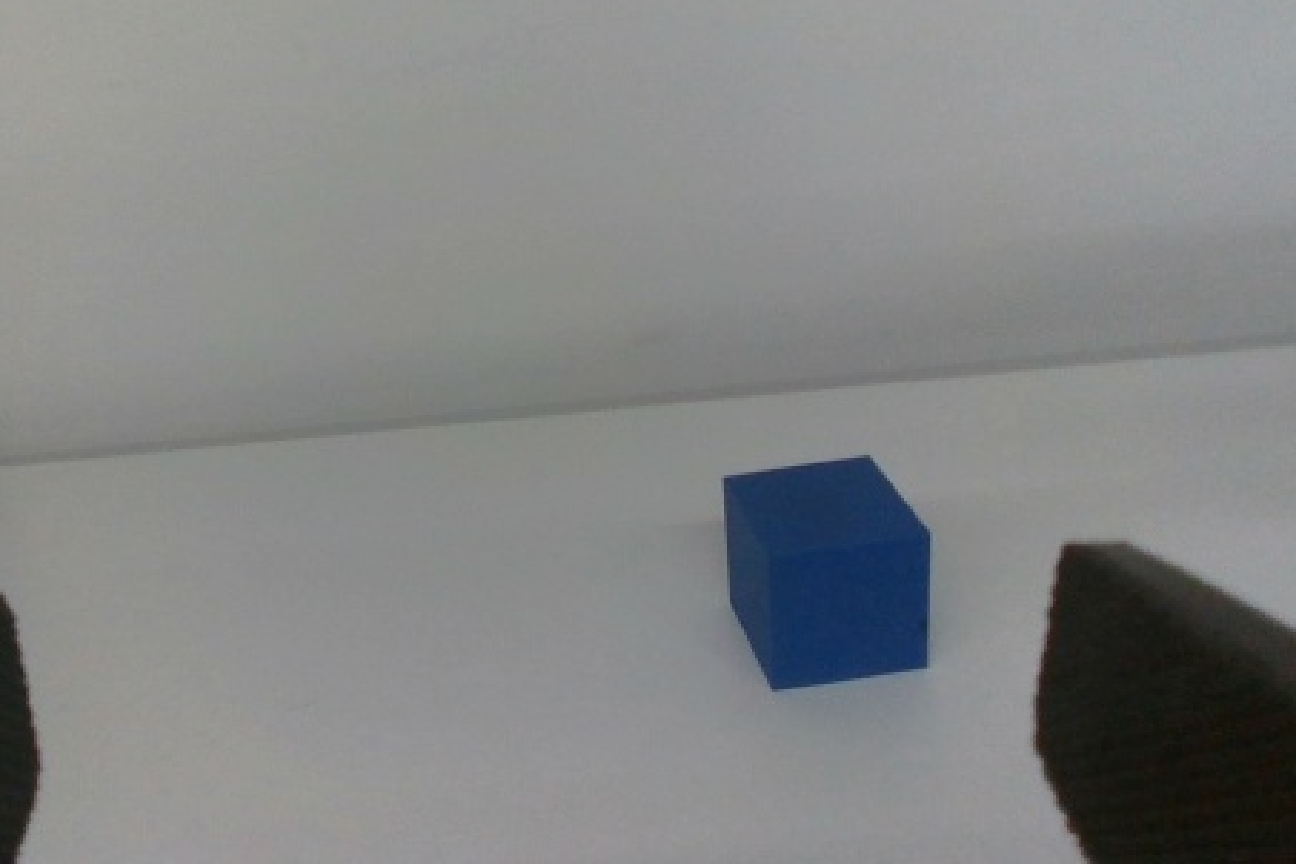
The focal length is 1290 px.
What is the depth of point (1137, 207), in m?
0.593
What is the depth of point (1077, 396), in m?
0.551
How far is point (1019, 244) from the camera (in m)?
0.599
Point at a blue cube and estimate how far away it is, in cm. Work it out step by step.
Location: (825, 573)
Edge pixels: (813, 463), (846, 678)
Apparent size = √((846 − 813)² + (678 − 463)²) = 218 px
Physical size ≈ 6.9 cm
Distance = focal length × physical size / apparent size = 1290 × 6.9 / 218 = 40.8 cm
